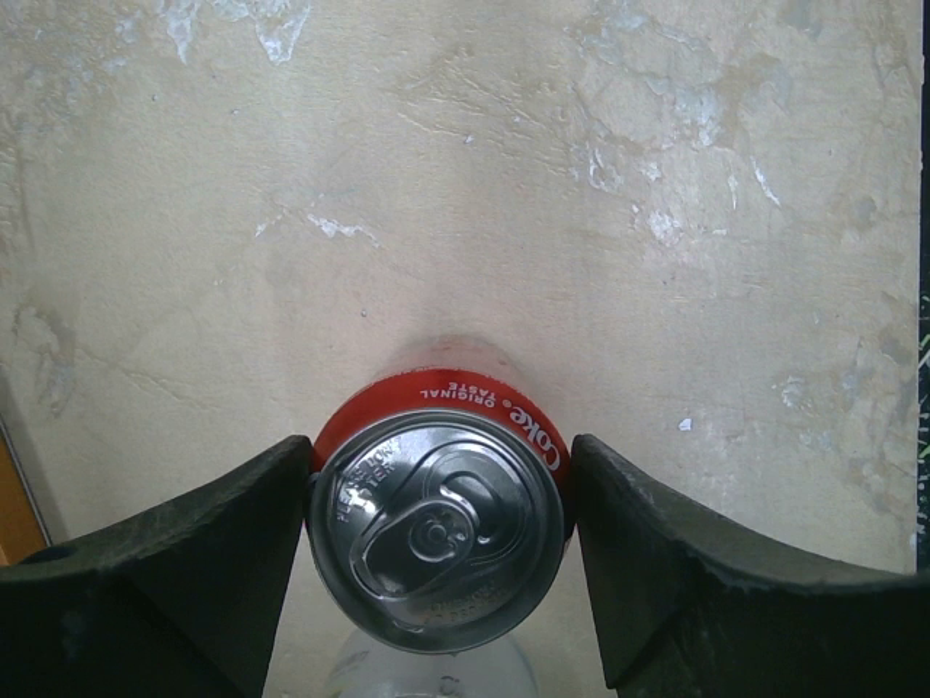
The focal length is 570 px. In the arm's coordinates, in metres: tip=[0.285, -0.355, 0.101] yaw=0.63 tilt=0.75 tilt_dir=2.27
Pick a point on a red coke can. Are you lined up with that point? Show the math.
Red coke can: at (438, 531)
Spot straight below the gripper: (441, 449)
Gap right in the image: about 0.003 m
Gap up in the image: about -0.008 m
Image right, in the arm's axes = (cos(yaw), sin(yaw)) = (cos(0.63), sin(0.63)) = (0.808, 0.589)
Image up, in the arm's axes = (-sin(yaw), cos(yaw)) = (-0.589, 0.808)
Move = gap right * image right + gap up * image up = 0.003 * (0.808, 0.589) + (-0.008) * (-0.589, 0.808) = (0.007, -0.005) m
Goal = tip + move = (0.285, -0.355) + (0.007, -0.005) = (0.292, -0.360) m
Length of the move = sqrt(0.007^2 + (-0.005)^2) = 0.009 m
Lined up (within 0.02 m)? 0.009 < 0.02, so yes
